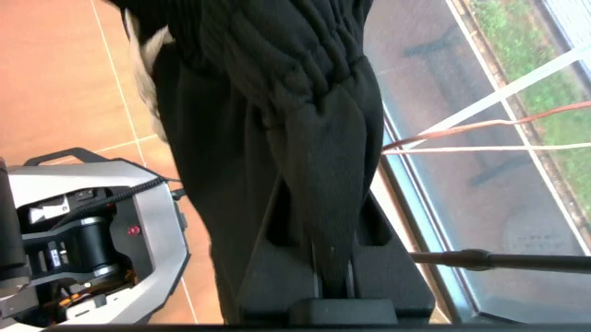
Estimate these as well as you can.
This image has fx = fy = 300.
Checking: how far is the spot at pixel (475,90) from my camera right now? About 0.97 m from the camera.
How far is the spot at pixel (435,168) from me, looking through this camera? 1.26 m or so.
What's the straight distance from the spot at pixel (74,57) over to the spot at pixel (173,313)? It's about 1.07 m.
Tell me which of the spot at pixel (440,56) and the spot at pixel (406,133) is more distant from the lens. The spot at pixel (406,133), I'd say.
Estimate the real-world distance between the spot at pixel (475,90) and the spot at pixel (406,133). Approximately 0.36 m.
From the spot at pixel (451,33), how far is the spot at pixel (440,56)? I get 0.09 m.
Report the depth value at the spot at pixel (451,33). The camera is 0.98 m from the spot at pixel (451,33).
